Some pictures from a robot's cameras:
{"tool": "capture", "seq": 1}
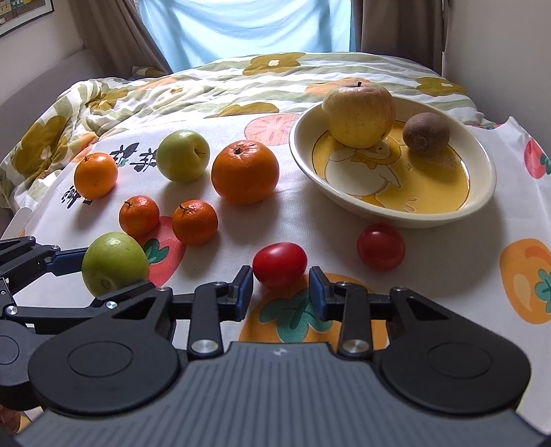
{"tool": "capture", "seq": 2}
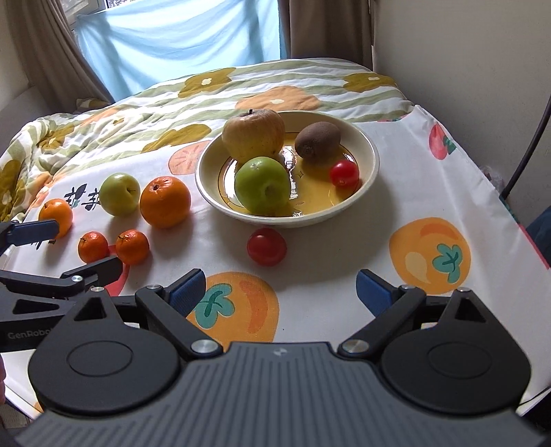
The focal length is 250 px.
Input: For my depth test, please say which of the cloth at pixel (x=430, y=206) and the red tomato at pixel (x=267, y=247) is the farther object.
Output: cloth
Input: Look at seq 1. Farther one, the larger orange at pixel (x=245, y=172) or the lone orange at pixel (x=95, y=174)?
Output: lone orange
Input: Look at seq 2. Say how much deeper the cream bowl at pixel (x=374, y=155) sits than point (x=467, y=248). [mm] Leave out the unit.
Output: 53
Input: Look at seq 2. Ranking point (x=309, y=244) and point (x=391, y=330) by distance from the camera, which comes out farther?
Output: point (x=309, y=244)
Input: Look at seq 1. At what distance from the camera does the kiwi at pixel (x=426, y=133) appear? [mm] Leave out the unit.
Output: 204
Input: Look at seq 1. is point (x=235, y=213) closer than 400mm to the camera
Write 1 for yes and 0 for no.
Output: 1
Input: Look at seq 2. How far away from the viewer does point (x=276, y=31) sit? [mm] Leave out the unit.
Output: 1279
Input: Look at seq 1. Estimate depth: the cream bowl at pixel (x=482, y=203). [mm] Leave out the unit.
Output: 144
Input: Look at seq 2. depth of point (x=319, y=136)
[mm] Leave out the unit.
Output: 274
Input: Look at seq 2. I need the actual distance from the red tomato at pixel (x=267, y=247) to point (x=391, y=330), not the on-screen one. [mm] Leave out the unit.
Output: 151
